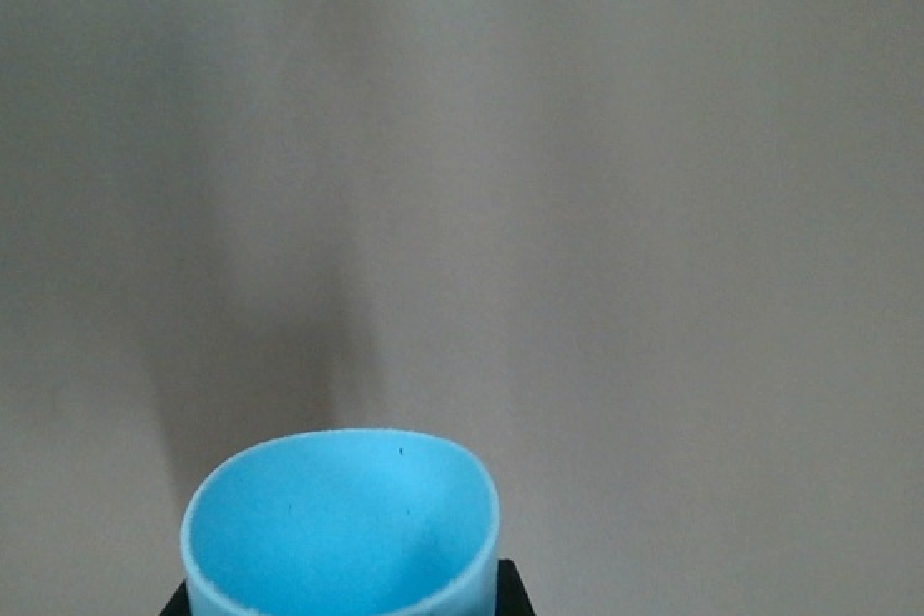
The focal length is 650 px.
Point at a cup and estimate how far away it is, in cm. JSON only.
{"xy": [338, 547], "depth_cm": 17.5}
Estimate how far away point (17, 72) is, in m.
0.221
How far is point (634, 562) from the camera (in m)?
0.264
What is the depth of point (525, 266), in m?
0.255
